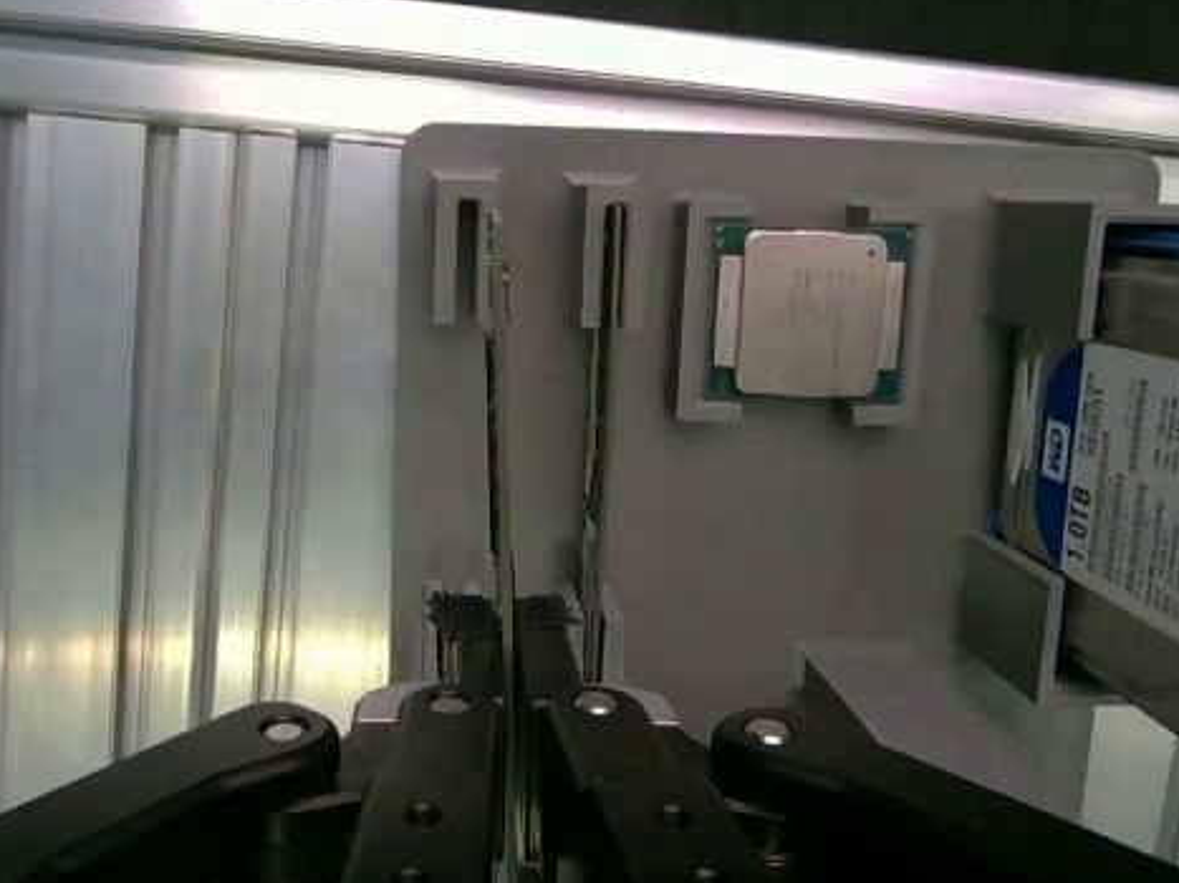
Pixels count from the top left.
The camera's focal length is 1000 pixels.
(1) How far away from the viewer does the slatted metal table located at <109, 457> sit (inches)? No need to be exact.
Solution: About 11 in from the camera.
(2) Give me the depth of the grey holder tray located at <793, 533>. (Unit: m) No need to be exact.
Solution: Its depth is about 0.28 m.
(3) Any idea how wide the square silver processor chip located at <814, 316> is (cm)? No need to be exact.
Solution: About 4 cm.
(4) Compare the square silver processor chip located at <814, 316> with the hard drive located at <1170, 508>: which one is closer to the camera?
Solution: Pretty sure it's the hard drive.
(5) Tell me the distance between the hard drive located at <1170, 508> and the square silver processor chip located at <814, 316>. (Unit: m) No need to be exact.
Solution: Just about 0.09 m.
